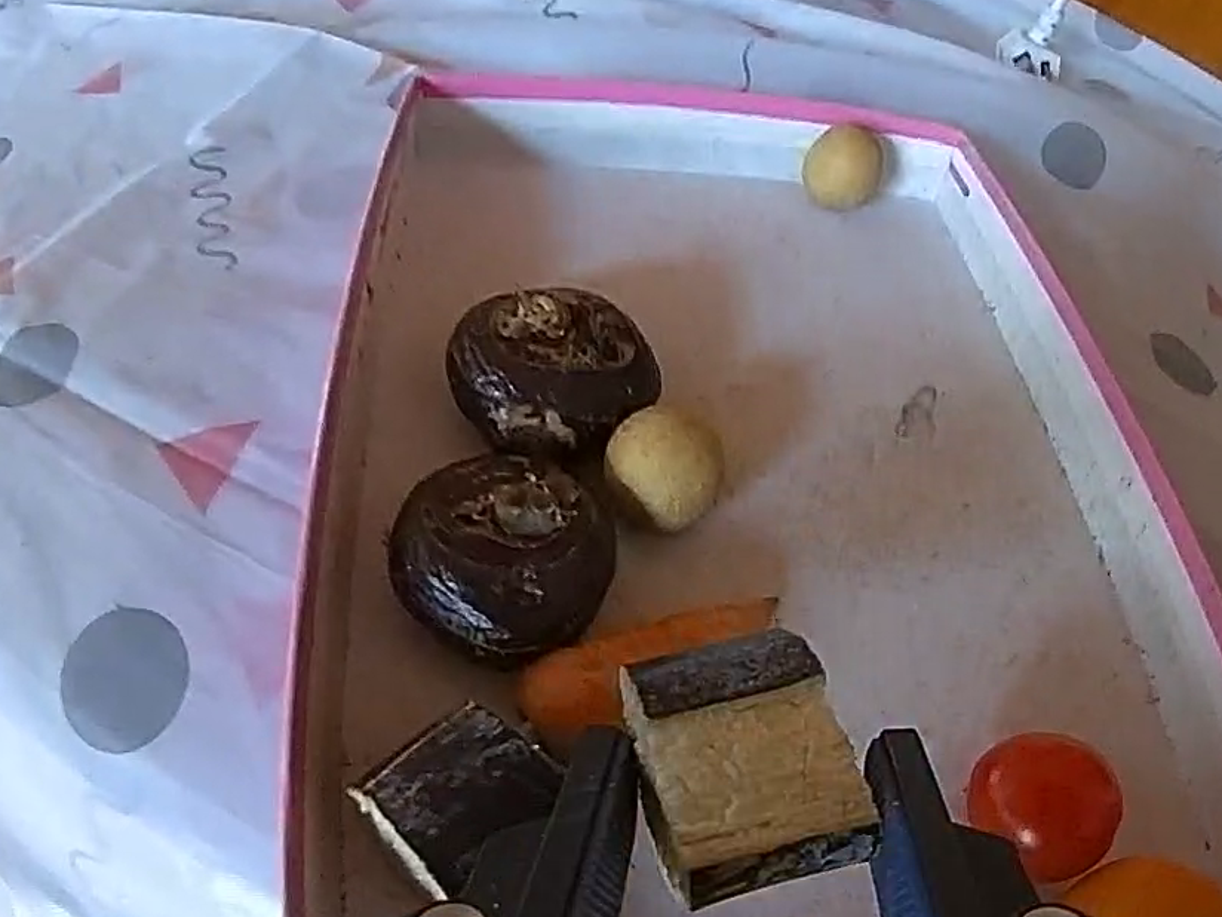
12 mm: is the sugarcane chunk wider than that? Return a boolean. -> True
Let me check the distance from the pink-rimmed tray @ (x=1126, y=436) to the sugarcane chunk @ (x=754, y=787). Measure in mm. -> 159
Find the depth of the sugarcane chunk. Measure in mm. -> 100
